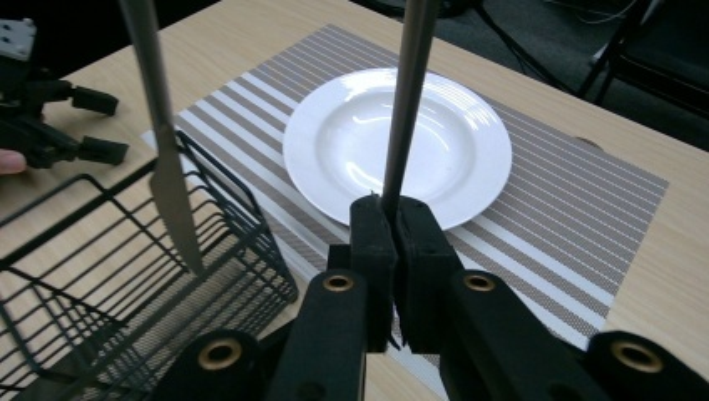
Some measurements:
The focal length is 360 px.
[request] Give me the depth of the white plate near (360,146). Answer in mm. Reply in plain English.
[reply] The white plate near (360,146) is at a depth of 371 mm.
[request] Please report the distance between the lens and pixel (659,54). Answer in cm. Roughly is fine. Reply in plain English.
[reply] The z-distance from the camera to pixel (659,54) is 81 cm.
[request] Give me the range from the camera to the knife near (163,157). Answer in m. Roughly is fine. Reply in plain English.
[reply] The knife near (163,157) is at a depth of 0.20 m.
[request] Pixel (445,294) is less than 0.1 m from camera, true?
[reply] yep
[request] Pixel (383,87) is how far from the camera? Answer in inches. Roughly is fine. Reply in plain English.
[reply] The camera is separated from pixel (383,87) by 15 in.
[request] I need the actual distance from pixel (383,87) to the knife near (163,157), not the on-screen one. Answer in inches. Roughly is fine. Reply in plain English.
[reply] From pixel (383,87) to the knife near (163,157) it is 10 in.
